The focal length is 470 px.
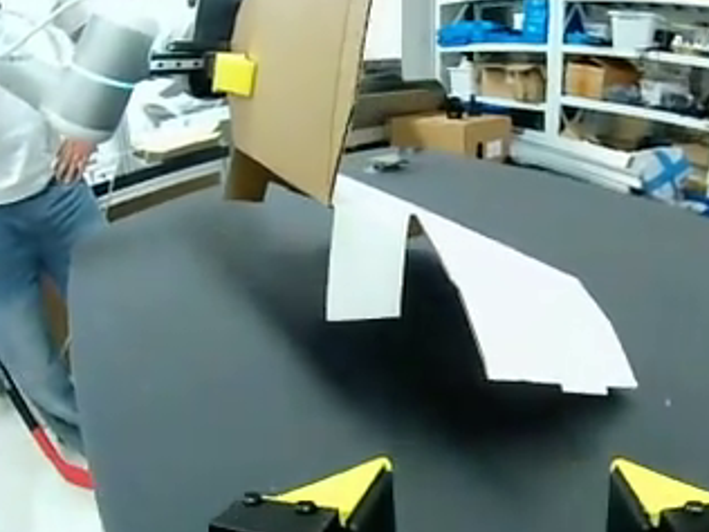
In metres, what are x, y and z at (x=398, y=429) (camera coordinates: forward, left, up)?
(0.254, -0.022, -0.091)

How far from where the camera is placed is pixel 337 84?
0.172 m

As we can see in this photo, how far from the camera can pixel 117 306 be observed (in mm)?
447

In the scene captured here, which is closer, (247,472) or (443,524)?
(443,524)

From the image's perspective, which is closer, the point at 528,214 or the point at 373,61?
the point at 528,214

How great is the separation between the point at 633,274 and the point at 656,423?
20.5 centimetres

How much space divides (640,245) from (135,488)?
0.506m

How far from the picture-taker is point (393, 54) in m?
3.536

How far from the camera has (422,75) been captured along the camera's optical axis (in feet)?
12.016

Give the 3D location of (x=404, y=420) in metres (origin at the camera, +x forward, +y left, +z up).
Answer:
(0.259, -0.026, -0.088)

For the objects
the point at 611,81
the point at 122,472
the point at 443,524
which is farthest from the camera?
the point at 611,81

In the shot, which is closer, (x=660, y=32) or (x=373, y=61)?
(x=660, y=32)

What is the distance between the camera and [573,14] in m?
2.529

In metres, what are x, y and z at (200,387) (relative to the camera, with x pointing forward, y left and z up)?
(0.314, 0.112, -0.081)

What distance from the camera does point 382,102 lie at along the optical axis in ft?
7.474

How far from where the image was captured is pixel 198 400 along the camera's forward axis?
0.300 meters

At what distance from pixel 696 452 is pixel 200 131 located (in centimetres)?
171.8

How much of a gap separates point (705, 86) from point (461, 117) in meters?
1.521

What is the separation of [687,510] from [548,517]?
0.463 feet

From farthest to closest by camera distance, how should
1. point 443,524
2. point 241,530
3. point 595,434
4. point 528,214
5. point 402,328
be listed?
point 528,214 → point 402,328 → point 595,434 → point 443,524 → point 241,530

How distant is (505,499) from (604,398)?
0.321ft

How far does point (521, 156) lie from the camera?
2837 millimetres

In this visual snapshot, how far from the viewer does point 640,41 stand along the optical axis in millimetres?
2133
